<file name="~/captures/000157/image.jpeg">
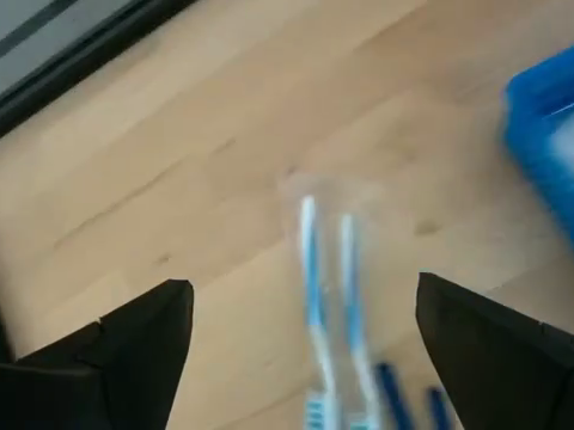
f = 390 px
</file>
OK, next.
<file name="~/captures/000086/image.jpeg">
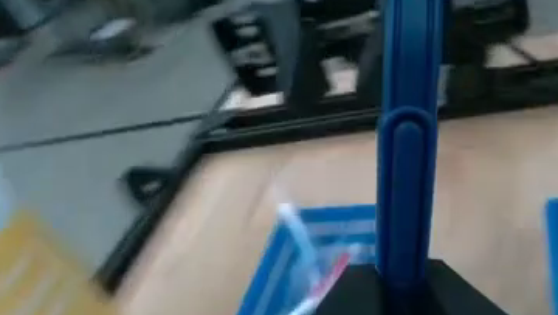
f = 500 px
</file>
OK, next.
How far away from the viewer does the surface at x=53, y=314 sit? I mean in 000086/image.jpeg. 33.3 cm
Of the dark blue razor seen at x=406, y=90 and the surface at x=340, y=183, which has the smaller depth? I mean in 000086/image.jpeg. The dark blue razor seen at x=406, y=90
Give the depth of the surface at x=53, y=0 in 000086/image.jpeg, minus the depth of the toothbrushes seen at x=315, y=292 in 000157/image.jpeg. 445.7 cm
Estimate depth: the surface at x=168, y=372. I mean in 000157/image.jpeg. 8.4 cm
